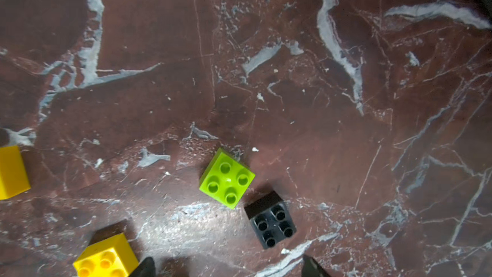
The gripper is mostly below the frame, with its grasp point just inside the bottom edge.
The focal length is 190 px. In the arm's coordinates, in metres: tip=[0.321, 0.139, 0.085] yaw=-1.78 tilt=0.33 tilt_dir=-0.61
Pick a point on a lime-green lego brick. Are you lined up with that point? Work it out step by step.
Lime-green lego brick: pixel (227, 178)
Where the gripper would land: (218, 204)
Offset right in the image ~ 0.006 m
Offset up in the image ~ 0.027 m
Image right, in the arm's axes = (cos(yaw), sin(yaw)) = (cos(-1.78), sin(-1.78)) = (-0.208, -0.978)
Image up, in the arm's axes = (-sin(yaw), cos(yaw)) = (0.978, -0.208)
Move = offset right * image right + offset up * image up = 0.006 * (-0.208, -0.978) + 0.027 * (0.978, -0.208) = (0.025, -0.011) m
Target = tip + move = (0.321, 0.139) + (0.025, -0.011) = (0.346, 0.128) m
Distance to move = sqrt(0.025**2 + (-0.011)**2) = 0.027 m
Lined up (within 0.02 m)? 0.027 >= 0.02, so no
